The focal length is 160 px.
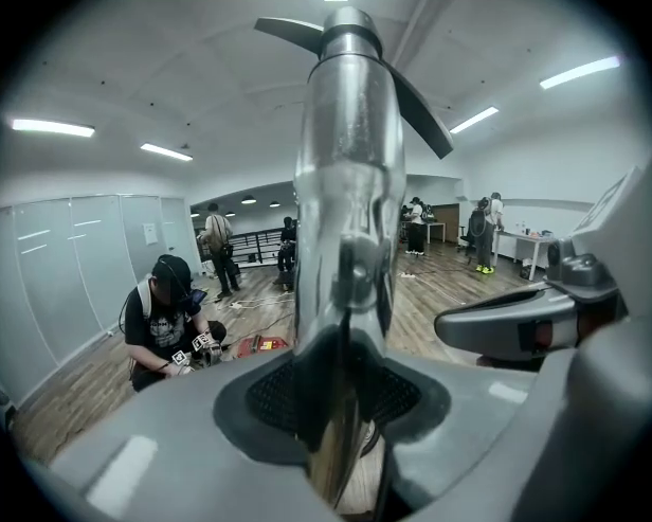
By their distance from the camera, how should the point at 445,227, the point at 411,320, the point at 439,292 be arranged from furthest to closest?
1. the point at 445,227
2. the point at 439,292
3. the point at 411,320

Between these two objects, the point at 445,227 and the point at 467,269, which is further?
the point at 445,227

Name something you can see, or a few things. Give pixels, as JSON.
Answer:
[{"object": "wand", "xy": [342, 207]}]

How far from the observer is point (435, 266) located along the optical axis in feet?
9.574

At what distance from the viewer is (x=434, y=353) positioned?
3.343ft

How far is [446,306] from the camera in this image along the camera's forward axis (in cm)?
157.9

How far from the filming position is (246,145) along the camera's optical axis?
3325 mm

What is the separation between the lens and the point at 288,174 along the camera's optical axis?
3.656 m

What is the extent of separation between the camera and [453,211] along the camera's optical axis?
4.451 metres

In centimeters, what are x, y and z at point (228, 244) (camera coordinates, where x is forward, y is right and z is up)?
(255.3, -171.4, 30.7)

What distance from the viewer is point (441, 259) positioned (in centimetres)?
323.3

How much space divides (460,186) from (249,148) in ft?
19.237

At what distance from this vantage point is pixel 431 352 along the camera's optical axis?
1036 mm

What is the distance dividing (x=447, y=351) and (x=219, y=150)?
18.764 ft

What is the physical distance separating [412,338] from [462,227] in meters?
4.153

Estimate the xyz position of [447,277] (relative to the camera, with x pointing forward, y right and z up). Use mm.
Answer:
(2313, 2046, -273)

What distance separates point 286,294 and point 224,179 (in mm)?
3627

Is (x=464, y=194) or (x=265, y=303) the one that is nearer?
(x=265, y=303)
